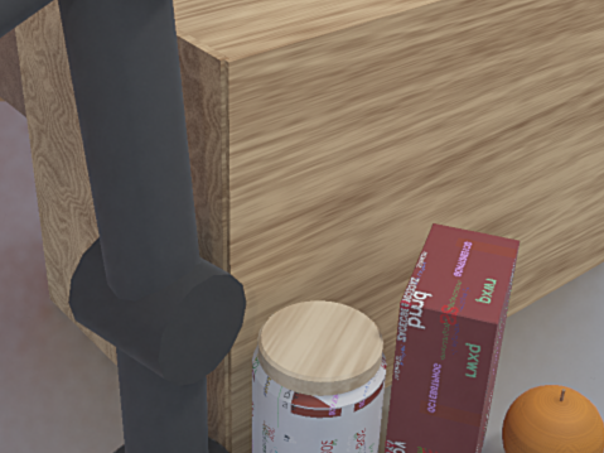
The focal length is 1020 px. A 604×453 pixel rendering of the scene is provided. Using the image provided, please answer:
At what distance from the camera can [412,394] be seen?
65.9 centimetres

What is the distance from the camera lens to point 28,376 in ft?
2.70

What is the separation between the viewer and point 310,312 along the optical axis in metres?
0.66

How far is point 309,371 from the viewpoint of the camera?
24.11 inches

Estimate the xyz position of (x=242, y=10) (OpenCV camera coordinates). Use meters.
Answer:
(-0.036, -0.132, 0.626)

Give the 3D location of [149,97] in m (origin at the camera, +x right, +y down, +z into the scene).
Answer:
(-0.075, -0.063, 0.503)

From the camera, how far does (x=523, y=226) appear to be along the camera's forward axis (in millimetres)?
851

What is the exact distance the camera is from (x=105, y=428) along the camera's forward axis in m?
0.78

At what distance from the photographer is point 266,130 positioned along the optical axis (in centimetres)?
60.5

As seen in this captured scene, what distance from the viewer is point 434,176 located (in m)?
0.73

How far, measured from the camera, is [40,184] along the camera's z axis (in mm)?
834
